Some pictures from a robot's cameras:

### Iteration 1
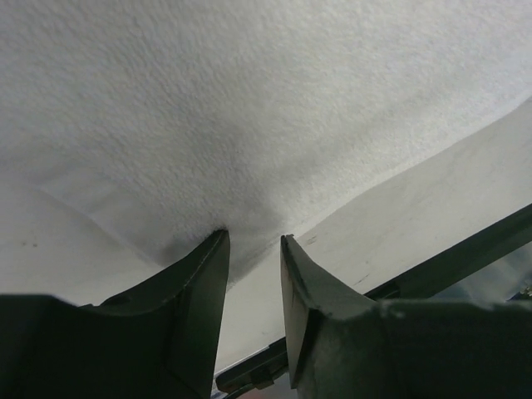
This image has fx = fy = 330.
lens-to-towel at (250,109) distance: 11 cm
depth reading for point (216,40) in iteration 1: 10 cm

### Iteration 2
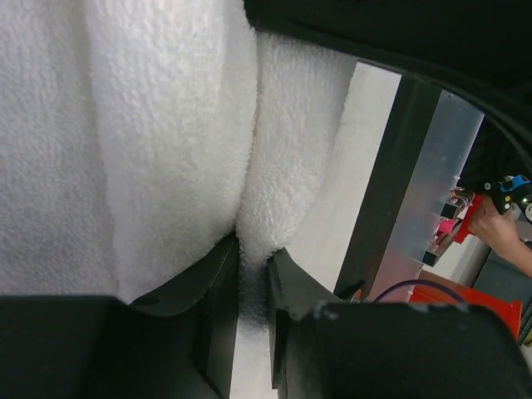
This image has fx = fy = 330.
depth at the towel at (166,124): 10 cm

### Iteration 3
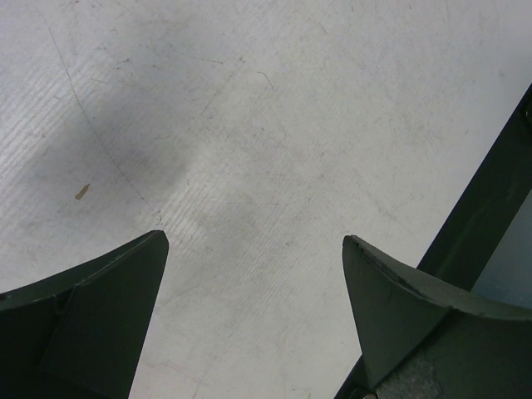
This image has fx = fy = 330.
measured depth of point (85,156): 21 cm
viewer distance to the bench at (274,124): 27 cm

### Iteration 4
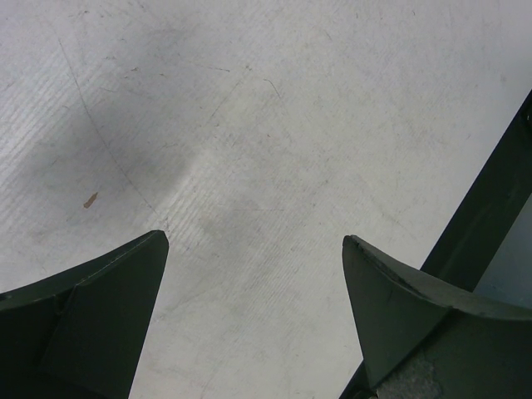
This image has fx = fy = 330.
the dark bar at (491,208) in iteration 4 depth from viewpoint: 45 cm
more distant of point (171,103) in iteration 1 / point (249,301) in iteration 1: Point (249,301) in iteration 1
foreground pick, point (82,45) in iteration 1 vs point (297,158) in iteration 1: Point (82,45) in iteration 1
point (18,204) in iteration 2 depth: 9 cm
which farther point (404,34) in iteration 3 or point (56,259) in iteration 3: Point (404,34) in iteration 3
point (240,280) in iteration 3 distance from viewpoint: 28 cm
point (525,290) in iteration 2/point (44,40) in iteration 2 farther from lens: Point (525,290) in iteration 2
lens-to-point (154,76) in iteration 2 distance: 9 cm
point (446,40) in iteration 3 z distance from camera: 34 cm
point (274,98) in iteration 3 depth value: 26 cm
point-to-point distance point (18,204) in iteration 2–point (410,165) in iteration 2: 37 cm
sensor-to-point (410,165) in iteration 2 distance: 38 cm
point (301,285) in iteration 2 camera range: 9 cm
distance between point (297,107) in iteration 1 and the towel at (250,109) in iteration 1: 2 cm
